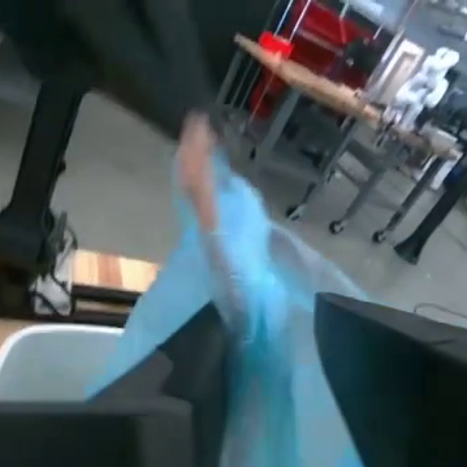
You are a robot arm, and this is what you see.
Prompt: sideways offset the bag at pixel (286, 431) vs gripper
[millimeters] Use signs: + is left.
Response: -3

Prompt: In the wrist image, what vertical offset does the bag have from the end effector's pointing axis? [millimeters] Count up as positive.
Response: -26

